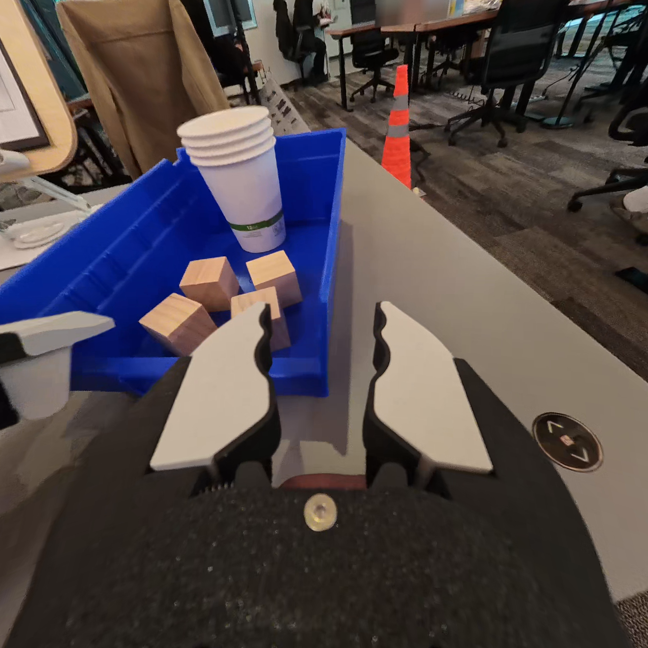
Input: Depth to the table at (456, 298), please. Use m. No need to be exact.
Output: 0.26 meters.
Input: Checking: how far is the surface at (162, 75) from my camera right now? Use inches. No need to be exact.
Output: 49 inches.
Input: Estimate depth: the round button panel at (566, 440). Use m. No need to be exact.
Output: 0.17 meters.
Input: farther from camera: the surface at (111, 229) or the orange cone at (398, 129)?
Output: The orange cone at (398, 129).
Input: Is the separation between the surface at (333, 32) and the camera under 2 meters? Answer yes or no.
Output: No.
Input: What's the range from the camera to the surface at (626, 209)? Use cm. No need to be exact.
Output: 129 centimeters.
